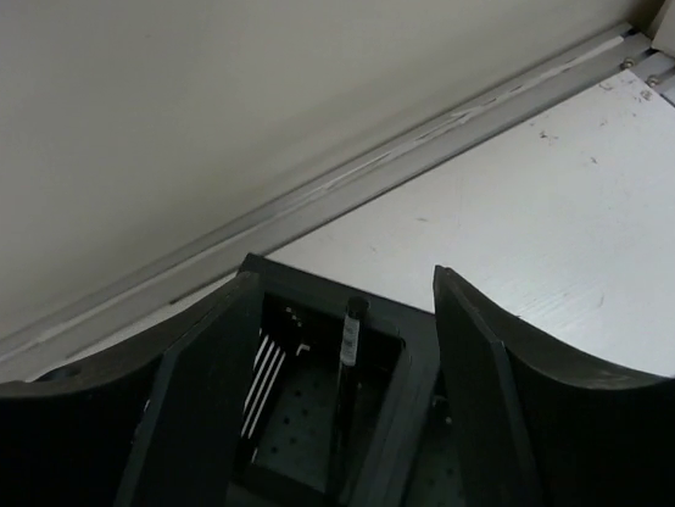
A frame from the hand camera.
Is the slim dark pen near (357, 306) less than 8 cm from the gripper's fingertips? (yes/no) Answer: Yes
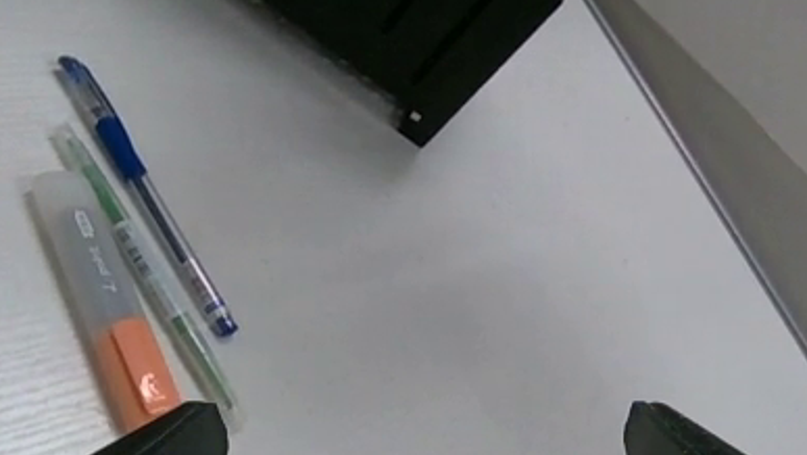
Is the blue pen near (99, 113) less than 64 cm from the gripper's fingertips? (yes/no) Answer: Yes
